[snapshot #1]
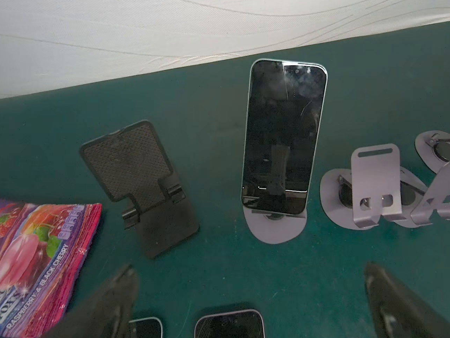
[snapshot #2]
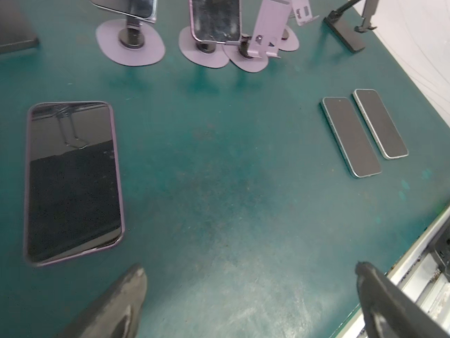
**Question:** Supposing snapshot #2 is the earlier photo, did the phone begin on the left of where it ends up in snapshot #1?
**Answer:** yes

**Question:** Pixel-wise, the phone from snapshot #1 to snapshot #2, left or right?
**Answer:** left

